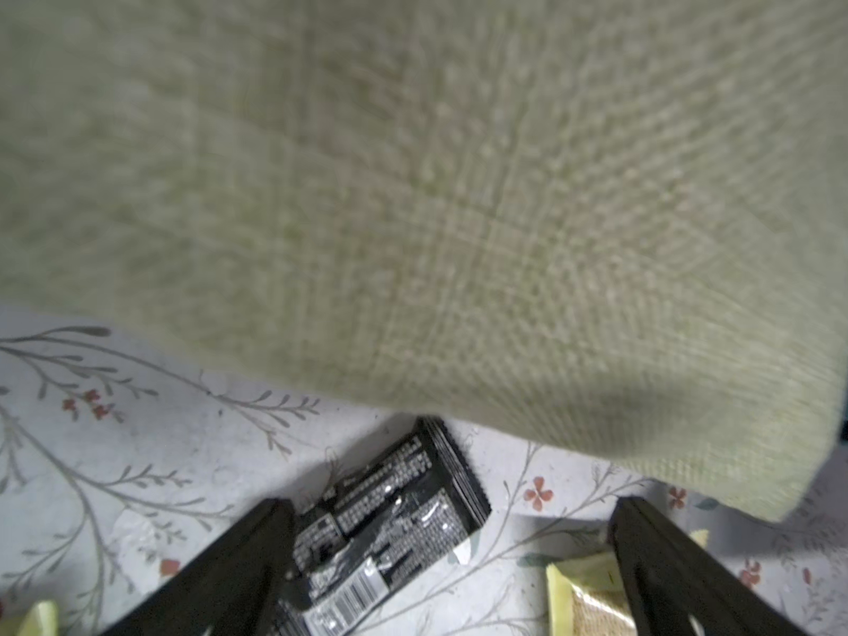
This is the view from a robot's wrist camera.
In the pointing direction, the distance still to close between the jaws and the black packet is 2 centimetres.
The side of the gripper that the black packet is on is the left.
